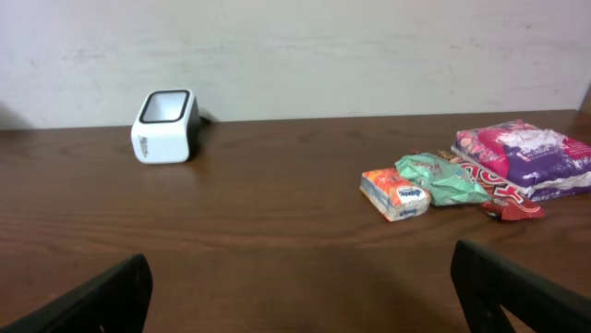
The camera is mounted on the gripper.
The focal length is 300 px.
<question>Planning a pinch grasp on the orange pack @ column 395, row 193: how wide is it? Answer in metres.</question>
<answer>0.050 metres.</answer>
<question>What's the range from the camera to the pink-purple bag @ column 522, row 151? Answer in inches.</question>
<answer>14.1 inches.</answer>
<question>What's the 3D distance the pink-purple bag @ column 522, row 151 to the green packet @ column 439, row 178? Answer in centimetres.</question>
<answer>11.1 centimetres.</answer>
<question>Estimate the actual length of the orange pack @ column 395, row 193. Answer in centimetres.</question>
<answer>8.1 centimetres.</answer>
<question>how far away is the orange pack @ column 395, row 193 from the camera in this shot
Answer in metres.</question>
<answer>0.341 metres.</answer>
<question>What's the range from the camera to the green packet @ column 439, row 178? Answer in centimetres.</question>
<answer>35.0 centimetres.</answer>
